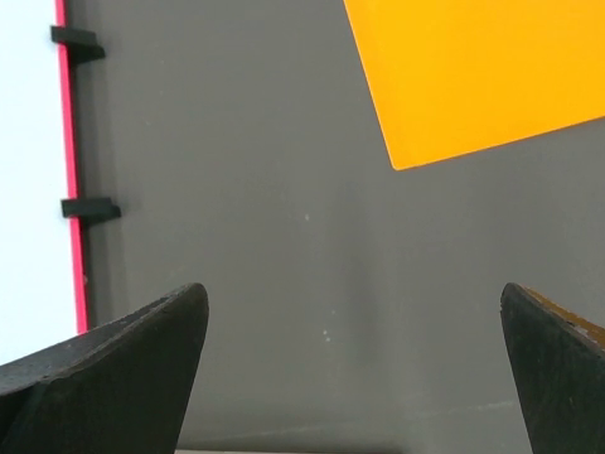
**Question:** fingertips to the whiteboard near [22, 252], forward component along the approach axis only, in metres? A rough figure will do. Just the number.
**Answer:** 0.11

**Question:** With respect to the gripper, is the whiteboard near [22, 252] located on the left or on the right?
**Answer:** left

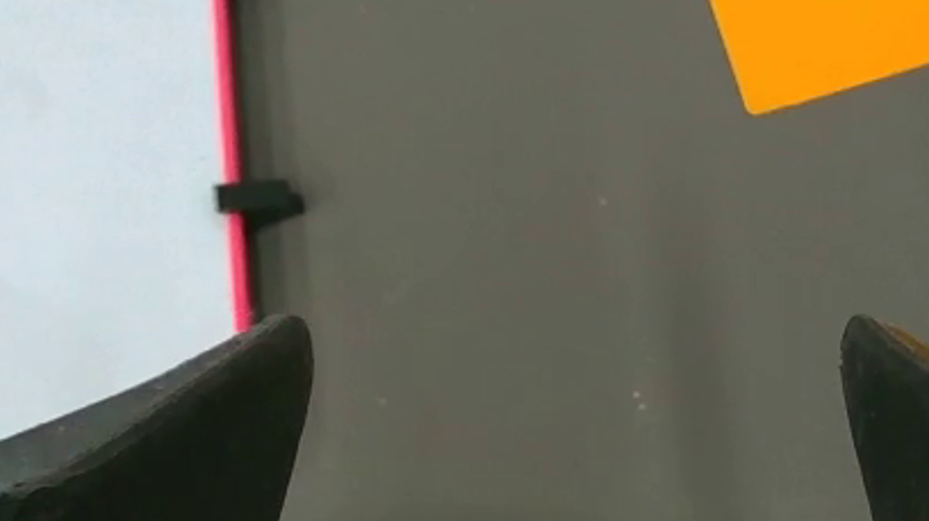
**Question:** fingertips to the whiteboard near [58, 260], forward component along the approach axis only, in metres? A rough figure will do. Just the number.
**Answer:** 0.13

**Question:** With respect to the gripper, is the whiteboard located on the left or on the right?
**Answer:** left

